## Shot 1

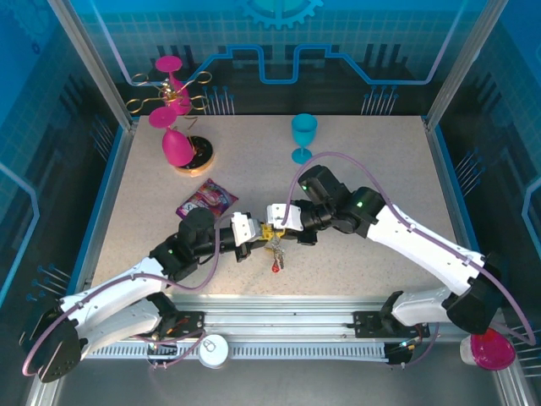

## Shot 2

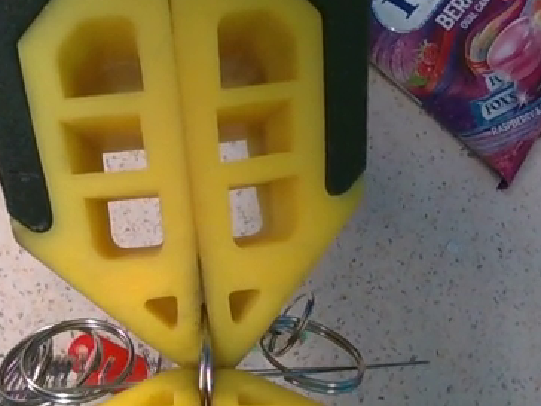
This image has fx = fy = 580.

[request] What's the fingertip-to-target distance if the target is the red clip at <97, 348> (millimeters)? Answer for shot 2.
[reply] 212 millimetres.
